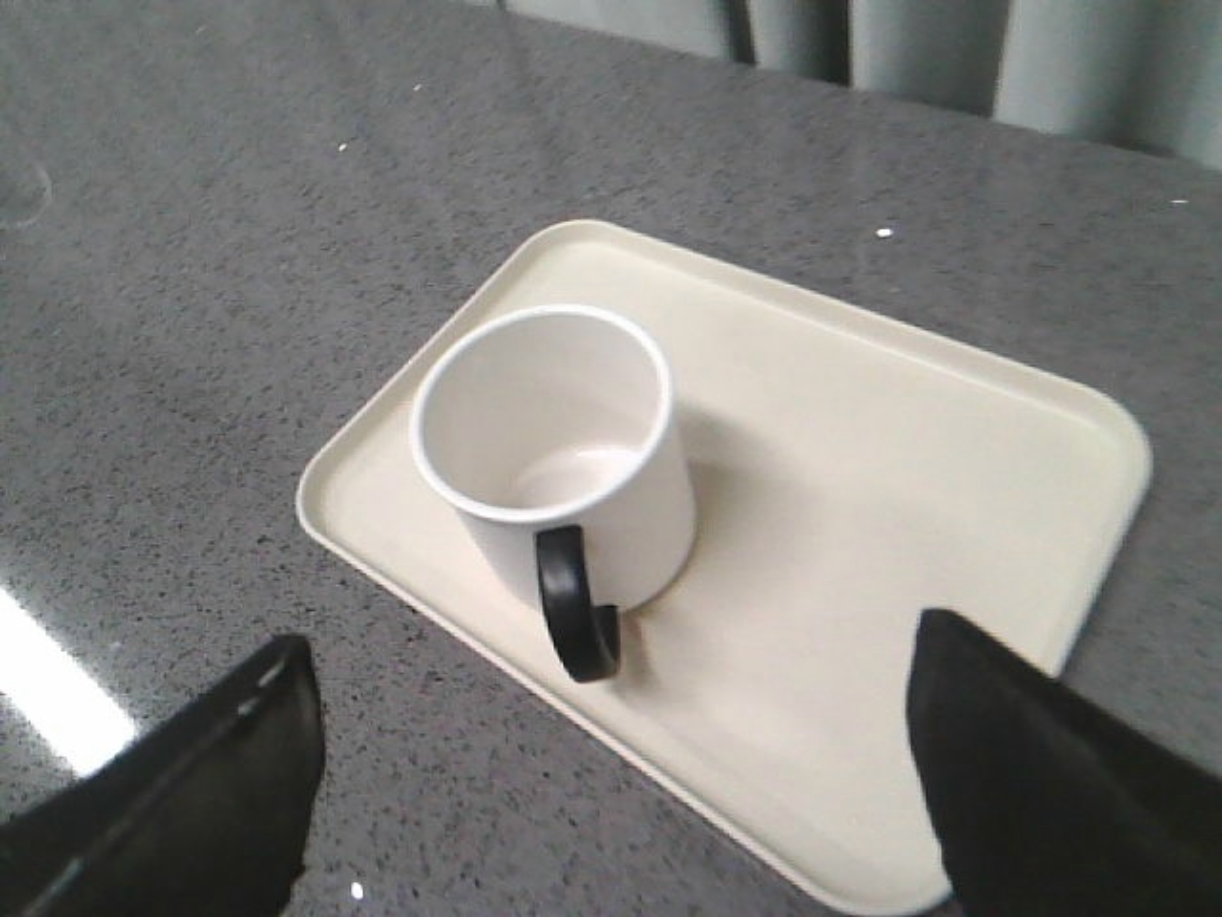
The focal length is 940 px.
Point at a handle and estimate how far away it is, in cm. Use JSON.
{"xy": [583, 629], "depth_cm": 29.8}
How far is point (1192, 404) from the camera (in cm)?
37.3
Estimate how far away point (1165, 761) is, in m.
0.08
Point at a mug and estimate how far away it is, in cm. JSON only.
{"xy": [545, 434], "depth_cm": 40.4}
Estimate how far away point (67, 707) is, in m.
0.39
